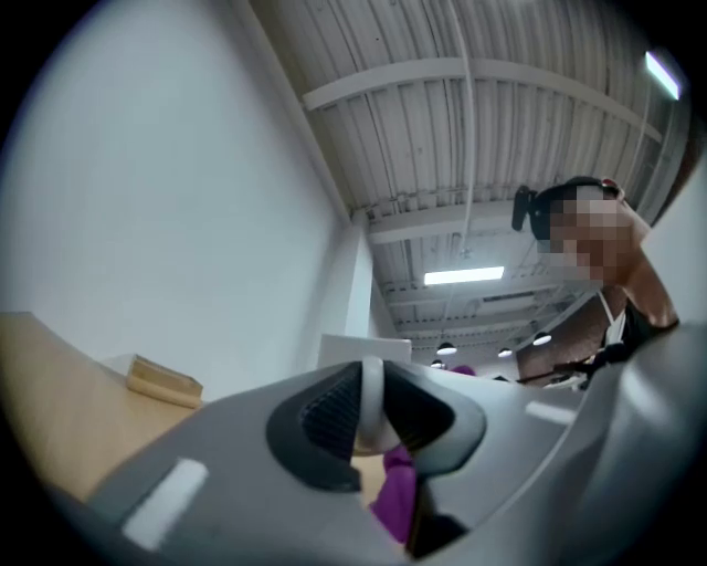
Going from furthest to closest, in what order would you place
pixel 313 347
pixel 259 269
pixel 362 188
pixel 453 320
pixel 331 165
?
pixel 453 320
pixel 362 188
pixel 331 165
pixel 313 347
pixel 259 269

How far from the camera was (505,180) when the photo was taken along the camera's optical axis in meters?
1.44

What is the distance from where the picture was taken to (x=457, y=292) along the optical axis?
310.4cm

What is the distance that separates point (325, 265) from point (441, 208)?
1594 mm

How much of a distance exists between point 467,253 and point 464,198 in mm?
704

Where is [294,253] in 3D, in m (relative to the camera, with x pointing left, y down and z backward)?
(0.464, -0.180, -1.071)

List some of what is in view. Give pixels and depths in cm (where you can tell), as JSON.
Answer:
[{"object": "lit strip light", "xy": [465, 274], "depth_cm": 201.7}, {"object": "ribbed ceiling", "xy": [498, 133]}]

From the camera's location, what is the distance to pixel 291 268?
40.50 inches

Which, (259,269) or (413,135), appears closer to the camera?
(259,269)

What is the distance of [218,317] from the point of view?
21.80 inches

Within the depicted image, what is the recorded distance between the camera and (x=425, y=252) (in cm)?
256.4

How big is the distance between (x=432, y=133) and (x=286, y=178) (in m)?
1.44

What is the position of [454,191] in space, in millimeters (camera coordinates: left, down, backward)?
(-1089, -1054, -1696)

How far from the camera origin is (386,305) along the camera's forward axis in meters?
3.39

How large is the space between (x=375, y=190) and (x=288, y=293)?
61.50 inches

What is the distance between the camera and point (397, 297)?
11.382 feet

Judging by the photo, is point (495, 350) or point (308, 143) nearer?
point (308, 143)

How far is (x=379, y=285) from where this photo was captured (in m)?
3.16
